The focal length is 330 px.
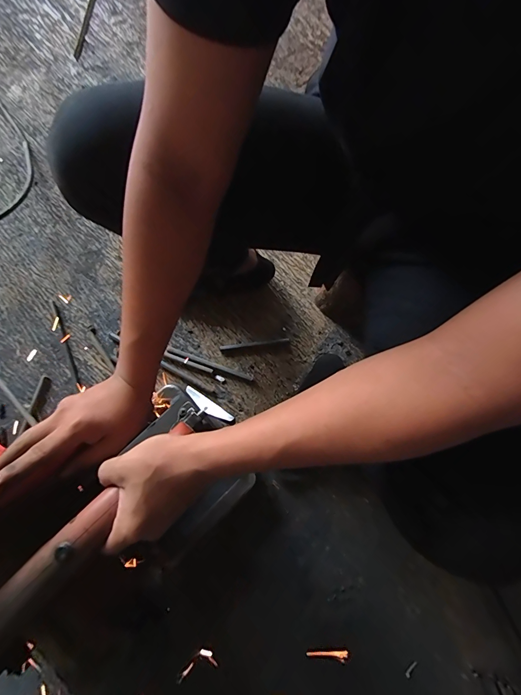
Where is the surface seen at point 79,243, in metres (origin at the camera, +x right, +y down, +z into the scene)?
(-0.408, -0.233, 0.744)

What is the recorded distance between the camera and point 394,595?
641 mm

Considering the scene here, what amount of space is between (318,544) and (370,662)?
0.209 meters

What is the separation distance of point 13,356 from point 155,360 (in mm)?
531

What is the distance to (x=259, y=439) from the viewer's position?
0.265 m

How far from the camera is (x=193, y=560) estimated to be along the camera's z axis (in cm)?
57.6

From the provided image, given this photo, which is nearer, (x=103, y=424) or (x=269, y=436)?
(x=269, y=436)

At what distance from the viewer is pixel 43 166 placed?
0.771 m

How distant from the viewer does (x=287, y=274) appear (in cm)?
77.3

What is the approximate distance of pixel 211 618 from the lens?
57.0 cm

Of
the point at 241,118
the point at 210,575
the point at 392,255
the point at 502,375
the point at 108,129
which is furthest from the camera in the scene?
the point at 210,575

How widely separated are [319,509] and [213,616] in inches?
10.53

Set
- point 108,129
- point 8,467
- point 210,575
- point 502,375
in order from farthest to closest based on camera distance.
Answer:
point 210,575, point 108,129, point 8,467, point 502,375

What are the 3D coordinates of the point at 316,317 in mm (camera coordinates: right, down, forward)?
(127, -67, 756)

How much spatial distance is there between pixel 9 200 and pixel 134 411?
2.366 ft

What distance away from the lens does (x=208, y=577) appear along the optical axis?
58.5 cm

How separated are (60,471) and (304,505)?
50.1cm

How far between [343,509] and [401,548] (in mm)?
123

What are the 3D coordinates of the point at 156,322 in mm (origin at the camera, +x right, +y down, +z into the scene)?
(-107, -26, 343)

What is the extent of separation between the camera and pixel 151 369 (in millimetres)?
364

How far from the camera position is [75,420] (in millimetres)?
326

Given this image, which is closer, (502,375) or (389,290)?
(502,375)

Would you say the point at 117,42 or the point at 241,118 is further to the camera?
the point at 117,42
